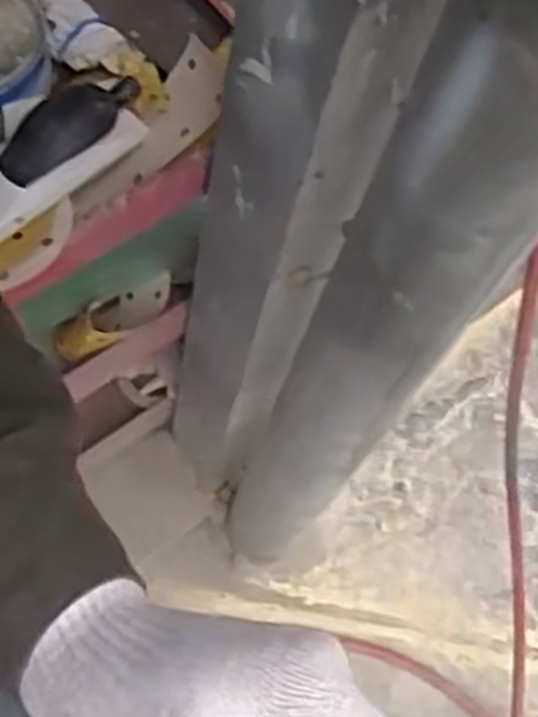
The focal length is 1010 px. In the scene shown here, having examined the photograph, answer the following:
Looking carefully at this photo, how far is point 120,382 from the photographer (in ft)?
4.546

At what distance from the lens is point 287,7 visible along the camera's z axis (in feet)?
1.948

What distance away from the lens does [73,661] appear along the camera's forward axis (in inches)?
12.23

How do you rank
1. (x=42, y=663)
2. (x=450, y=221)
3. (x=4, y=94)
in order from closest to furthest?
(x=42, y=663) → (x=450, y=221) → (x=4, y=94)

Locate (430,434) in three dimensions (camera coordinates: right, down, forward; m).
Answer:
(0.251, 0.116, 1.622)

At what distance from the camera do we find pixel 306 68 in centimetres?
61.6

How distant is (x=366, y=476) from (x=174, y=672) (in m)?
1.317

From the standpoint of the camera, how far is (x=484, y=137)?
0.509 metres

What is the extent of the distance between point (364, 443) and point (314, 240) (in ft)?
0.723

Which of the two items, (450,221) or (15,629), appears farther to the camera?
(450,221)

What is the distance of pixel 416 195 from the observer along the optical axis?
1.937 feet

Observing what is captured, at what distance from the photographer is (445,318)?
0.685 meters

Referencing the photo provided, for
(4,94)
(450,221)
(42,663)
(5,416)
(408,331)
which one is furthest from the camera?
(4,94)

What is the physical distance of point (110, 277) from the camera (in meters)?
1.136

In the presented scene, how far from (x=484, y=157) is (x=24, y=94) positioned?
0.466 m

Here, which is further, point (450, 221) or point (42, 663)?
point (450, 221)

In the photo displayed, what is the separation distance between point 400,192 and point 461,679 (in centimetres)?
104.6

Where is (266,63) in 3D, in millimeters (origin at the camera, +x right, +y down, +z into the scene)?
(-1, -195, 653)

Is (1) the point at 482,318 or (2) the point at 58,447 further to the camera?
(1) the point at 482,318

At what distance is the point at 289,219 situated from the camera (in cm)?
73.9

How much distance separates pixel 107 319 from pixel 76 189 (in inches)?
12.97

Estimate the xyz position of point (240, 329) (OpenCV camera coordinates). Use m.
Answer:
(-0.028, -0.029, 0.977)

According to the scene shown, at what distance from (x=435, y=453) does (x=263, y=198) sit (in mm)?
918
